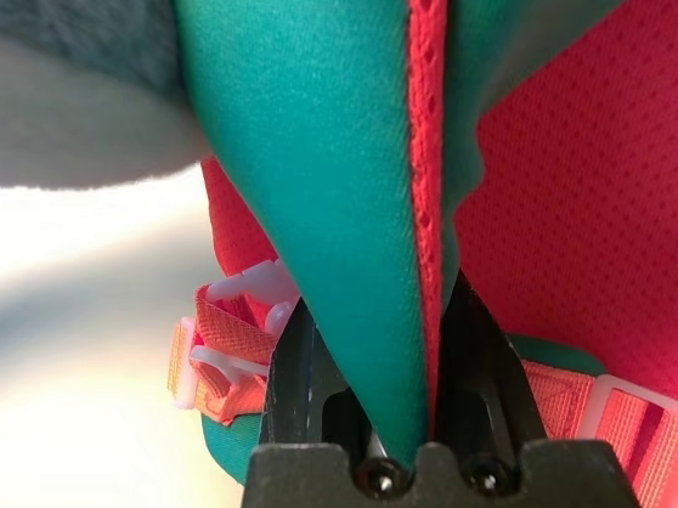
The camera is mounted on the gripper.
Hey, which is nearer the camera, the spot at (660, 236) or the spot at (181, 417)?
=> the spot at (660, 236)
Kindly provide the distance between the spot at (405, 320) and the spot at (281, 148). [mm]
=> 30 millimeters
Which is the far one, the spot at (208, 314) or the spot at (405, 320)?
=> the spot at (208, 314)
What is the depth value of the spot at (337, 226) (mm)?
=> 64 millimeters
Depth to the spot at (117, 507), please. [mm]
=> 216 millimeters
